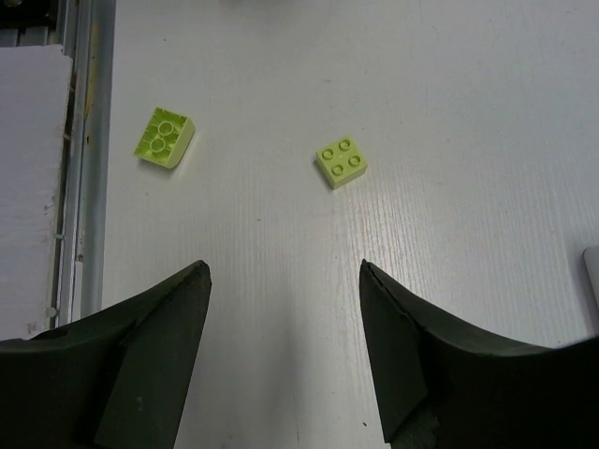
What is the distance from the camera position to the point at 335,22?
1.153 ft

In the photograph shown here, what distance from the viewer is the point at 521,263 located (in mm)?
299

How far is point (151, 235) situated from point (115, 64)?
17.5cm

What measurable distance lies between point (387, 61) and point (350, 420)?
12.32 inches

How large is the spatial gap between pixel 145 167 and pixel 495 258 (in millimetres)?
311

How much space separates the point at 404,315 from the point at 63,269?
12.57 inches

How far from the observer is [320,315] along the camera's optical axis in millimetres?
295

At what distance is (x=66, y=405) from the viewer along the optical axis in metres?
0.060

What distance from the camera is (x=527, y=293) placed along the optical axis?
294 millimetres

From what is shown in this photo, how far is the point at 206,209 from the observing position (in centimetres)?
31.6

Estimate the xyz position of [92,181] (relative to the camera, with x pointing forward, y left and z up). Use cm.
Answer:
(32.9, 18.8, 4.4)

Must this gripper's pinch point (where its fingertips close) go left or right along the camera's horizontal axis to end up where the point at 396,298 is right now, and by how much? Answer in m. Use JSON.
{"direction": "right", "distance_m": 0.034}

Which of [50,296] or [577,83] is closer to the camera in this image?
[50,296]

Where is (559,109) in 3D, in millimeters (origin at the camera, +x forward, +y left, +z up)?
(326, -233, 108)

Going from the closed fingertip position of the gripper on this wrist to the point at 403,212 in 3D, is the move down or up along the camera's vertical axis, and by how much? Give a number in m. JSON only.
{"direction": "up", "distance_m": 0.031}

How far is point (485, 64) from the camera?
33.8 centimetres

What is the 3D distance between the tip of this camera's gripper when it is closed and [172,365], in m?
0.057

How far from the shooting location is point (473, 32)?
34.5 centimetres

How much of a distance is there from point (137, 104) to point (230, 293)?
19.8 cm

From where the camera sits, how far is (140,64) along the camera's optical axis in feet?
1.143

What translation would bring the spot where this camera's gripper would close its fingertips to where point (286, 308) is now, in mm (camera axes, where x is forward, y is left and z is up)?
(147, 4, -47)

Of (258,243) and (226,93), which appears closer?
(258,243)

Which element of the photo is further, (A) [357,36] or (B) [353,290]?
(A) [357,36]

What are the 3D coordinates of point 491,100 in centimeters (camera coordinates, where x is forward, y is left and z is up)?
(33.0, -17.4, 11.8)

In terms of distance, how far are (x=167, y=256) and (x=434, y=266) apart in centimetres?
22.3
